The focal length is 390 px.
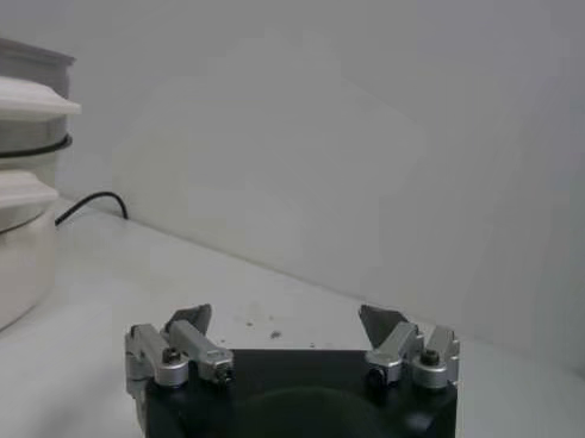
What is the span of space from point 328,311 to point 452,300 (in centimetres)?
15.5

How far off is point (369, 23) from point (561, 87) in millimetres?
212

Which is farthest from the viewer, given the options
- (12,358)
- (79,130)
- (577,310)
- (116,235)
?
(79,130)

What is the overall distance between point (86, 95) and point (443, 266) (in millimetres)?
572

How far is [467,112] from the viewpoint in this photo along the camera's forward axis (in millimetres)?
445

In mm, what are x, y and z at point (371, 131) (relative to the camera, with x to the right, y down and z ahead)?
(94, -106, 478)

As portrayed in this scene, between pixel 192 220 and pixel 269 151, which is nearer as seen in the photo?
pixel 269 151

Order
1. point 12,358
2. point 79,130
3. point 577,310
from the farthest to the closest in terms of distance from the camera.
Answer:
point 79,130, point 577,310, point 12,358

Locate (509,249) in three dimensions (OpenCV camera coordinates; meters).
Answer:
(0.248, 0.035, 0.461)

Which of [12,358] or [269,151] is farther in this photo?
[269,151]

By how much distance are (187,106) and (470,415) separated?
488 mm

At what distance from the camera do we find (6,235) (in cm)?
27.3

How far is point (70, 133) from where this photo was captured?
0.607m

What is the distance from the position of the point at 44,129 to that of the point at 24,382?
18.5 centimetres

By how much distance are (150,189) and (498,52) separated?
0.481 metres

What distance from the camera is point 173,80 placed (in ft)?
1.773

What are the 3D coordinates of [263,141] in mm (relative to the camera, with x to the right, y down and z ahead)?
(-39, -104, 518)

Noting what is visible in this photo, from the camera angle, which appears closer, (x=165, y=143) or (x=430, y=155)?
(x=430, y=155)

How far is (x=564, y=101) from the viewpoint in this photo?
1.372 feet

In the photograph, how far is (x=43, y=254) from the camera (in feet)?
1.058

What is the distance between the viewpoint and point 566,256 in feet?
1.464

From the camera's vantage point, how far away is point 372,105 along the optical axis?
18.57 inches

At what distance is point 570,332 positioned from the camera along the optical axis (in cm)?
46.0
